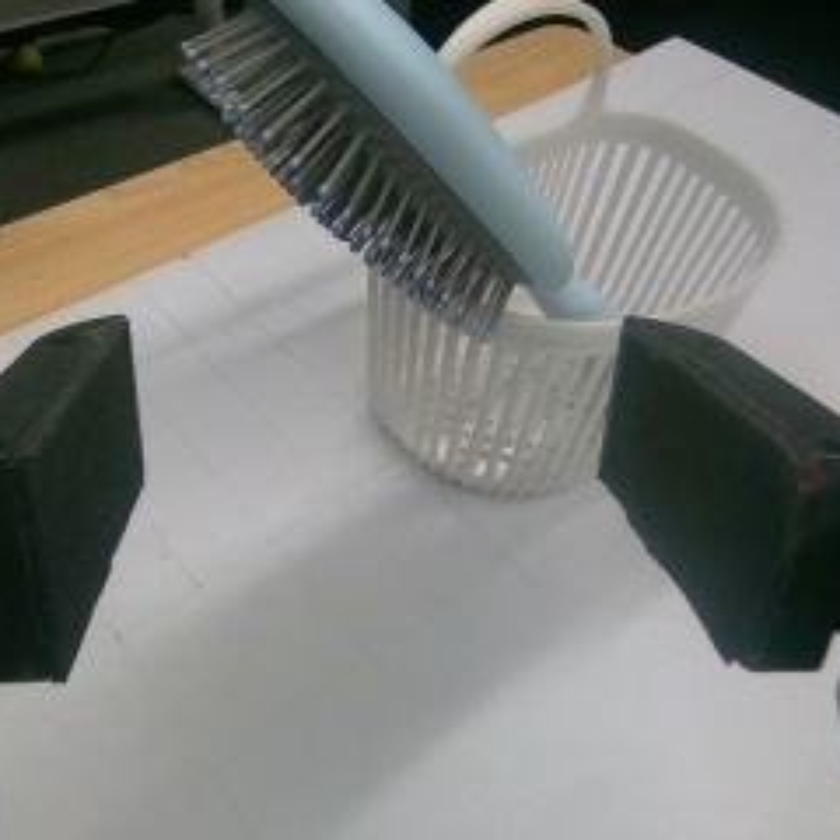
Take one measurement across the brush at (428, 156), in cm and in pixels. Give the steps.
Physical size ≈ 4.0 cm
Opposite edges: (338, 235), (480, 111)
Size in pixels = sqrt((480 - 338)^2 + (235 - 111)^2) = 189 px
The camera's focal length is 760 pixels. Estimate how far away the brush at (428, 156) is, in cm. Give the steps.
Depth = focal length * physical size / size in pixels = 760 * 4.0 / 189 = 16.1 cm
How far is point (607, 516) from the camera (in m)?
0.283
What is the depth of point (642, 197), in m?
0.301
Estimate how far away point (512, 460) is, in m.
0.262
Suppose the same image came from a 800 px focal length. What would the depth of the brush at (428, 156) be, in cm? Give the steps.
Depth = focal length * physical size / size in pixels = 800 * 4.0 / 189 = 16.9 cm
